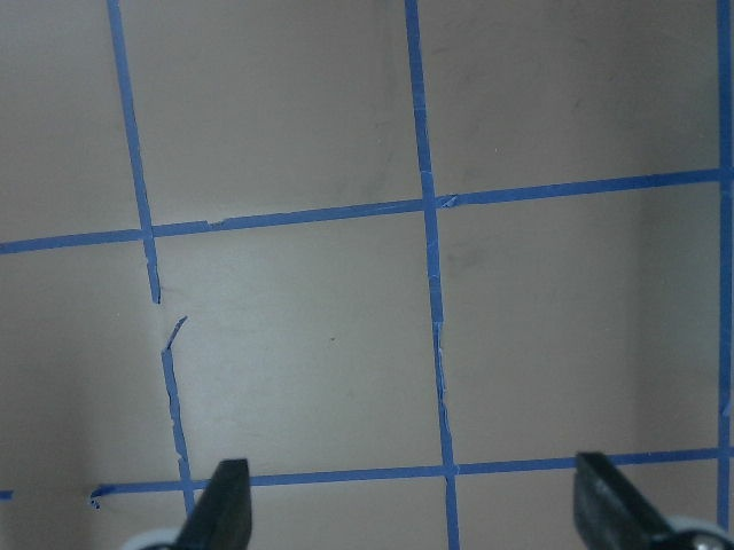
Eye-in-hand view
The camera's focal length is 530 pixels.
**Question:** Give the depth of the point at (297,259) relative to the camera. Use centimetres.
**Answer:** around 46.2 centimeters

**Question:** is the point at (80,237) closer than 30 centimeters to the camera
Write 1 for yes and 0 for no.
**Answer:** 0

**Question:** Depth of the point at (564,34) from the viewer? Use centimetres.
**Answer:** around 41.7 centimeters

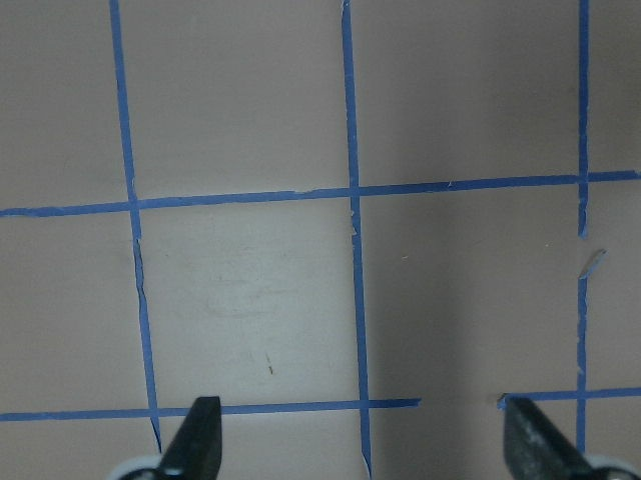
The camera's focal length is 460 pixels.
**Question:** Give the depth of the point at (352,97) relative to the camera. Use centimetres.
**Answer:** around 48.2 centimeters

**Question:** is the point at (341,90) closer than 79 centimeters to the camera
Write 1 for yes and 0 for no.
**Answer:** 1

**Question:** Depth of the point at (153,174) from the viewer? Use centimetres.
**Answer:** around 49.5 centimeters

